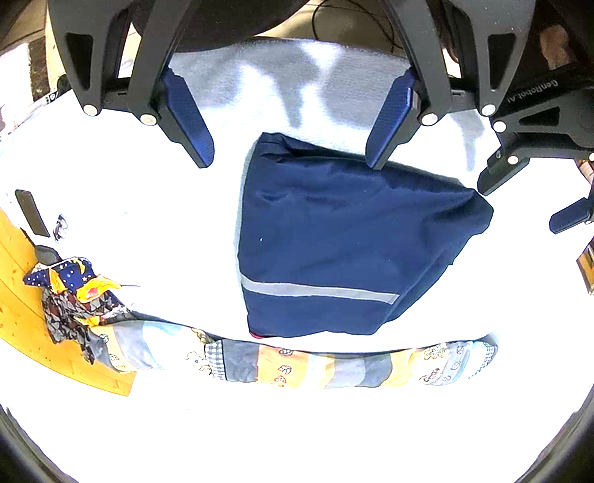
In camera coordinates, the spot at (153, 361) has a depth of 24 inches.
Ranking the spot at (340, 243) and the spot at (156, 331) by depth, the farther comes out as the spot at (156, 331).
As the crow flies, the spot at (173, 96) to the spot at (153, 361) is 35 inches.
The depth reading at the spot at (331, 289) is 11 inches.
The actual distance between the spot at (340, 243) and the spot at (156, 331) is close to 27 inches.
